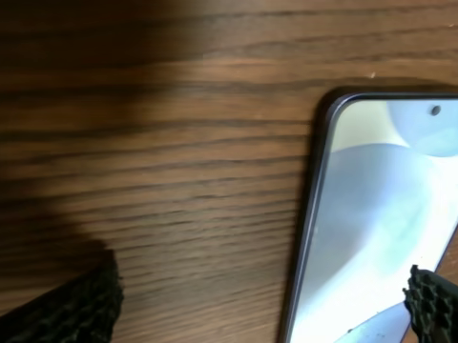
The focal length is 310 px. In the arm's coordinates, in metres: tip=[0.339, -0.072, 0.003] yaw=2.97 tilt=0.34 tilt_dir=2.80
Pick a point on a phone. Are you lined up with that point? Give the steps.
Phone: at (405, 143)
Spot straight below the gripper: (246, 244)
Error right in the picture ≈ 0.053 m
Error up in the picture ≈ 0.036 m
Picture right, in the arm's axes = (cos(yaw), sin(yaw)) = (cos(2.97), sin(2.97)) = (-0.985, 0.171)
Picture up, in the arm's axes = (-sin(yaw), cos(yaw)) = (-0.171, -0.985)
Move = error right × picture right + error up × picture up = 0.053 × (-0.985, 0.171) + 0.036 × (-0.171, -0.985) = (-0.058, -0.026) m
Goal = tip + move = (0.339, -0.072) + (-0.058, -0.026) = (0.281, -0.098) m
Distance to move = √((-0.058)² + (-0.026)²) = 0.064 m
Lined up (within 0.02 m)? 0.064 ≥ 0.02, so no
